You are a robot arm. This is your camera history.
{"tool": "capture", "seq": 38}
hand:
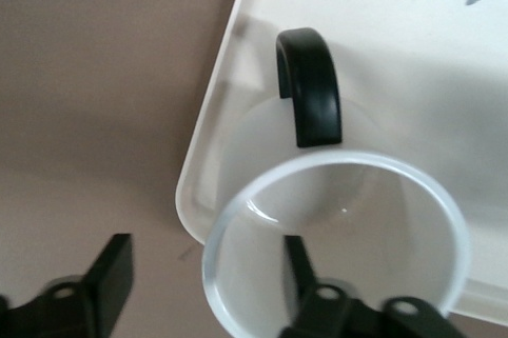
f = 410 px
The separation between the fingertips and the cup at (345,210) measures 0.099 meters.
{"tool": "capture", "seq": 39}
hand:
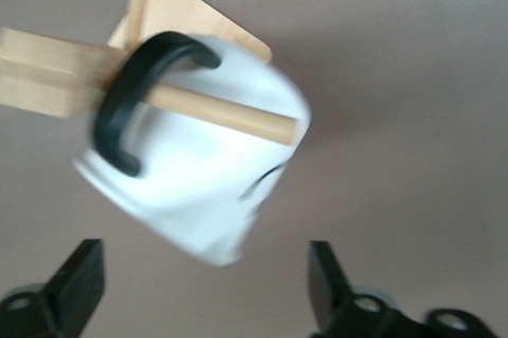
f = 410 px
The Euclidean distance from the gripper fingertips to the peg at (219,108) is 0.067 meters.
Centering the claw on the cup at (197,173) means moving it 0.005 meters left and 0.034 meters up.
